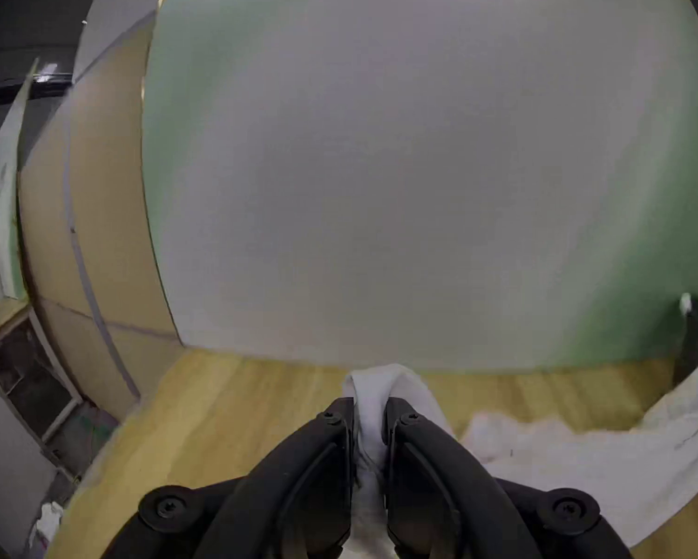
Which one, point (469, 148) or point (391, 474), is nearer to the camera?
point (391, 474)

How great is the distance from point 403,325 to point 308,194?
20.5 centimetres

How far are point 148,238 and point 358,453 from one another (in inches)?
18.86

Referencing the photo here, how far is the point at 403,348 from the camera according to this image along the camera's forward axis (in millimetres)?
357

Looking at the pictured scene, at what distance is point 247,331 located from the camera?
0.401 metres

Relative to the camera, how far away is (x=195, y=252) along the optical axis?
0.366 metres

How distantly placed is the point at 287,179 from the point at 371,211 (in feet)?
0.355

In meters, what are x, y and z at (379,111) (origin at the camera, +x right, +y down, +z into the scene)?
(0.030, -0.183, 0.251)

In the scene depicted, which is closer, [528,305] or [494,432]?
[494,432]

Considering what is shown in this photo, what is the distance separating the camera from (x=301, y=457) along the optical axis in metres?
0.065

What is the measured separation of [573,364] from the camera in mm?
310

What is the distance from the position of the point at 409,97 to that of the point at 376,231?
0.520ft

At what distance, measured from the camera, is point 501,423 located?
0.254 meters

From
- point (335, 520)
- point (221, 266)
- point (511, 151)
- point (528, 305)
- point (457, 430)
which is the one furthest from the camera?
point (221, 266)

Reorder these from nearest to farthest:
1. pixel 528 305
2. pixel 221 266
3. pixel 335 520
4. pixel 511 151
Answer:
1. pixel 335 520
2. pixel 511 151
3. pixel 528 305
4. pixel 221 266

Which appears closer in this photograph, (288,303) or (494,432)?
(494,432)

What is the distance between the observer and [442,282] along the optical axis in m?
0.310

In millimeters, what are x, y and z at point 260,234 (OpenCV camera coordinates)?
(-116, -59, 333)

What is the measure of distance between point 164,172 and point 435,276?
42.4cm

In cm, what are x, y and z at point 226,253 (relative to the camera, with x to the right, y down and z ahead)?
(-17.6, -3.8, 35.4)

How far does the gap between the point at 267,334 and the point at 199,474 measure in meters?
0.228

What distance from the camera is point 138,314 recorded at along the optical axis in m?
0.466

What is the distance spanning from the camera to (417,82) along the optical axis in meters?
0.229
